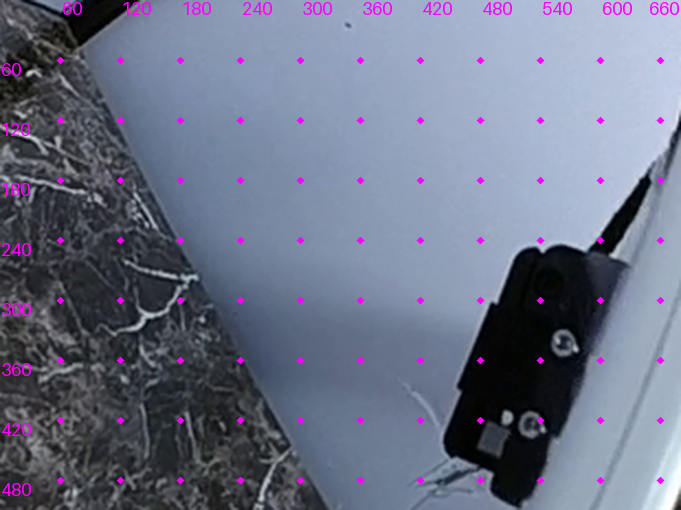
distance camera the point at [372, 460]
roughly 72.0 centimetres
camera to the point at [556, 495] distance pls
roughly 8.2 centimetres
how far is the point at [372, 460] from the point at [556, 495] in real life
roughly 66.1 centimetres
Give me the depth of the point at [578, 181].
roughly 66.9 centimetres
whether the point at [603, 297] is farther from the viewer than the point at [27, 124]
no
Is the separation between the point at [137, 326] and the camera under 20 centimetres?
no
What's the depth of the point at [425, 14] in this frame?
roughly 70.0 centimetres
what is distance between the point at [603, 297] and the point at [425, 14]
roughly 56.2 centimetres
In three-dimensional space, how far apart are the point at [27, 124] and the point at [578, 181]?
roughly 47.4 centimetres
